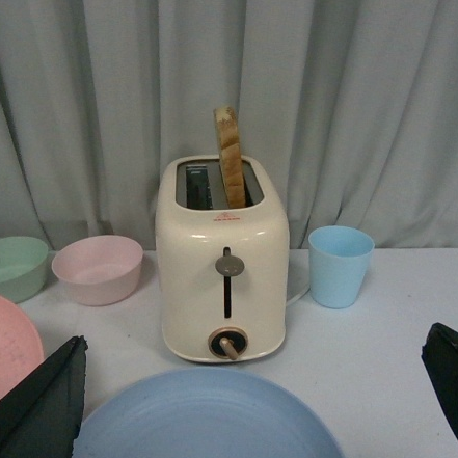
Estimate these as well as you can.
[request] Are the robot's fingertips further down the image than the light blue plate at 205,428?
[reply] No.
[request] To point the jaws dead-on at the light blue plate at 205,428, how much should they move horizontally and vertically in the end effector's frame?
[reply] Left: 0.01 m, down: 0.25 m.
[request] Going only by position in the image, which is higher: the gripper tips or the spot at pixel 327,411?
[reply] The gripper tips.
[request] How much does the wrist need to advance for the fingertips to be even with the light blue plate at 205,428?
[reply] 0.16 m.
